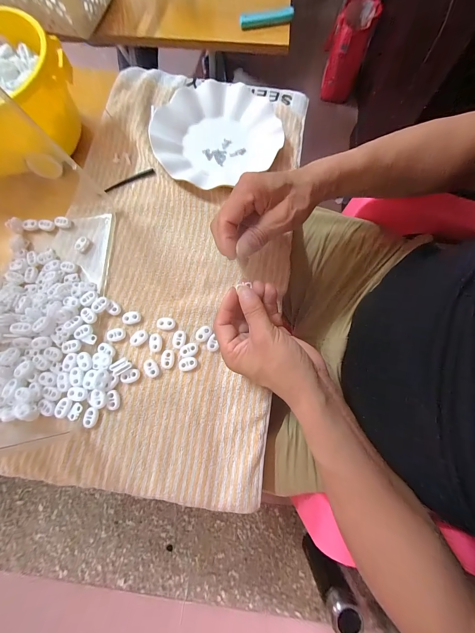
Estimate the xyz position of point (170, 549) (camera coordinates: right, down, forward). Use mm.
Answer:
(-181, 633, 682)

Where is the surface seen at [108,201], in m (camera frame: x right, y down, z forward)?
(-0.179, -0.160, 0.350)

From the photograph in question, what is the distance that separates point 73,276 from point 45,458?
214 millimetres

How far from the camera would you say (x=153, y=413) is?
293mm

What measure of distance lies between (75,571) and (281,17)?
134.3 cm

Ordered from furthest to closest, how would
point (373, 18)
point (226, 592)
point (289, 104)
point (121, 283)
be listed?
point (373, 18)
point (226, 592)
point (289, 104)
point (121, 283)

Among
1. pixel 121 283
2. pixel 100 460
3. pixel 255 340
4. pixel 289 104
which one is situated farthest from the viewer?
pixel 289 104

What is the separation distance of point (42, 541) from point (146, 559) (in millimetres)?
298

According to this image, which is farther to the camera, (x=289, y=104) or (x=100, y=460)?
(x=289, y=104)

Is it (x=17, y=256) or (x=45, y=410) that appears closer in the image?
(x=45, y=410)

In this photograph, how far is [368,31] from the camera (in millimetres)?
879

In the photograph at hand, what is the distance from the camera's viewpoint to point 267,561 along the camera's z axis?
2.197 feet

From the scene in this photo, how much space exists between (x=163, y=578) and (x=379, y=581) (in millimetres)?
737

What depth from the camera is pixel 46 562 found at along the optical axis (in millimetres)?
685

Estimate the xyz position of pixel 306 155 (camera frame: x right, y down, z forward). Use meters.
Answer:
(0.325, -0.752, 1.176)

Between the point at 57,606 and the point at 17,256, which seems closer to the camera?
the point at 17,256

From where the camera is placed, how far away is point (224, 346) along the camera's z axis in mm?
262

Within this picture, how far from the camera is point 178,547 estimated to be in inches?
27.16

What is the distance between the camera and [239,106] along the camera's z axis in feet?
1.268

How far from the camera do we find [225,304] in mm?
267

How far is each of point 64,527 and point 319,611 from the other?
719mm

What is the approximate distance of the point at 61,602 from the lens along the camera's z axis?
0.710 metres

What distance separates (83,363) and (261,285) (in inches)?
8.88
